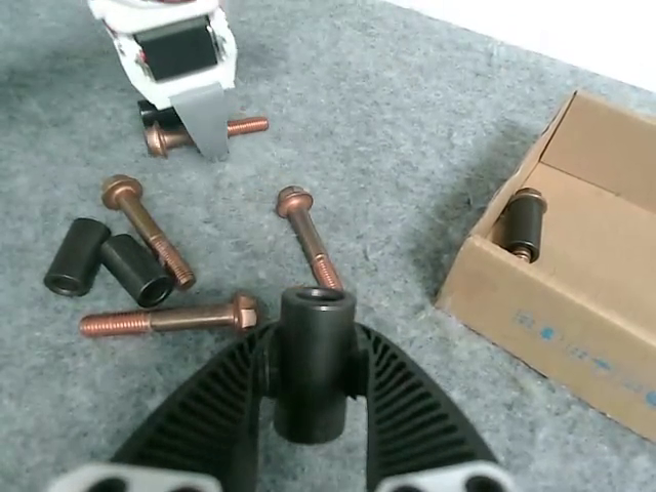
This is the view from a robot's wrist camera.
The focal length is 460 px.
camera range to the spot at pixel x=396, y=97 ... 13 inches
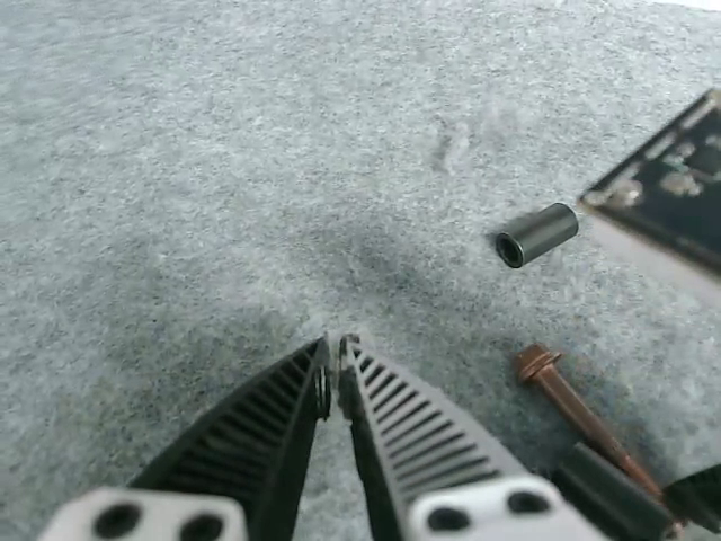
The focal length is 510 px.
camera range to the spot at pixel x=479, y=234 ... 10 inches
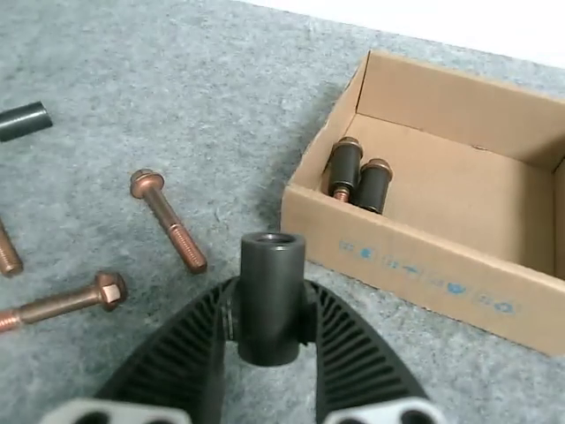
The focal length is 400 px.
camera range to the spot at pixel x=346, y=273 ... 8 inches
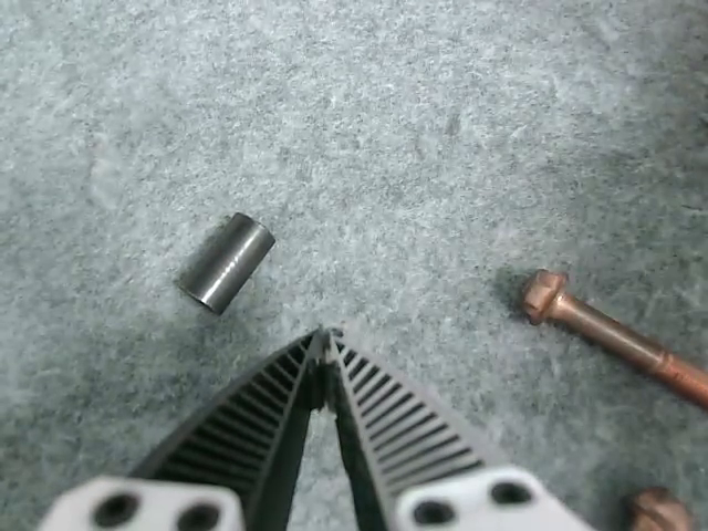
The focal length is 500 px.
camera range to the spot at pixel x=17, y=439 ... 7 inches
